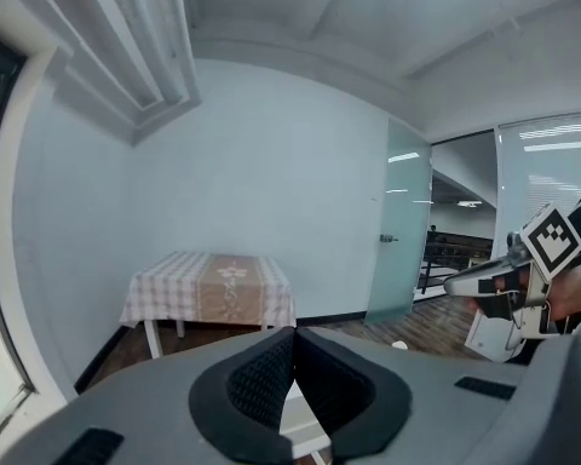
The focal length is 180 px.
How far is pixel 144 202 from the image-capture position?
4.121ft

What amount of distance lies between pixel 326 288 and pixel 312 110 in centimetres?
178.2

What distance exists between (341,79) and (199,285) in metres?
2.373

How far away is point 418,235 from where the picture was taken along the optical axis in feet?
6.682

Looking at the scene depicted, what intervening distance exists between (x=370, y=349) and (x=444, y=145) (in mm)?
3578

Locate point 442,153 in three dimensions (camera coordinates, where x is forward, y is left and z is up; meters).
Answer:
(2.281, -2.396, 1.273)

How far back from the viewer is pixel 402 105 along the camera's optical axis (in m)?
1.968

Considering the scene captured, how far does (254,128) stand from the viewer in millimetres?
1462

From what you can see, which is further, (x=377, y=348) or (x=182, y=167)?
(x=182, y=167)

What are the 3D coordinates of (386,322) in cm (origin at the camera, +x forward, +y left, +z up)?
(190.6, -115.2, -107.9)

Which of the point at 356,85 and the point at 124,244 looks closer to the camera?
the point at 124,244

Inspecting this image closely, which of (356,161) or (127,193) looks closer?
(127,193)

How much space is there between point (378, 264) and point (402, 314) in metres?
0.932

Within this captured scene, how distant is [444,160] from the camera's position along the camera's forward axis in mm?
2315

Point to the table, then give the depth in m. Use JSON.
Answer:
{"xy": [210, 288], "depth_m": 0.825}

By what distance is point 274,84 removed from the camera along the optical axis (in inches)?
57.68

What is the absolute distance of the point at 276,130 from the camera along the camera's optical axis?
1516mm

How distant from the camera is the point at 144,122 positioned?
1.191m
